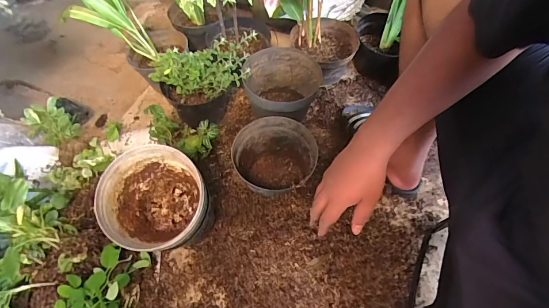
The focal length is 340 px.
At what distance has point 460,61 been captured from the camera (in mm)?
430

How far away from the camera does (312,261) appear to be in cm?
57.7

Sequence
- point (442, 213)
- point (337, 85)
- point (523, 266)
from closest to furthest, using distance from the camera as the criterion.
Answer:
point (523, 266)
point (442, 213)
point (337, 85)

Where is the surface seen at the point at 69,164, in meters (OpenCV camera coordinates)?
(-0.516, 0.027, 0.864)

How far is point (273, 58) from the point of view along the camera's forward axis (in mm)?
877

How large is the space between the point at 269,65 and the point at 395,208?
1.535 feet

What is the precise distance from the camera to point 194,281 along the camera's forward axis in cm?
69.8

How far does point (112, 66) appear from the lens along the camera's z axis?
1.09 metres

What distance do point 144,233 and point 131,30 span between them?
0.52m

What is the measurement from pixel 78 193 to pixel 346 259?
0.65m

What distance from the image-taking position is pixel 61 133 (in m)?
0.90

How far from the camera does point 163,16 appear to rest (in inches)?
46.62

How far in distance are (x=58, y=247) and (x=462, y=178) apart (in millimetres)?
749

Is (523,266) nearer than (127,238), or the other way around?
(523,266)

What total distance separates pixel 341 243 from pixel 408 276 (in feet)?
0.59

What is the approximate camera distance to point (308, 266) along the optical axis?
579 mm

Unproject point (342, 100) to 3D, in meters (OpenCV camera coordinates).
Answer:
(0.193, -0.151, 0.974)

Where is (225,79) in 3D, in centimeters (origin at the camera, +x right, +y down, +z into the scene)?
(-11.5, -17.4, 80.2)

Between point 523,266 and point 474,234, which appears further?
point 474,234

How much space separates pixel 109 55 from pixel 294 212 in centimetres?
86.8

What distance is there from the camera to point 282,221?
2.087ft

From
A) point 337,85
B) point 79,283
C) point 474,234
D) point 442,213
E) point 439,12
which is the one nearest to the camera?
point 474,234

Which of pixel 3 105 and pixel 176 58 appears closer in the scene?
pixel 176 58
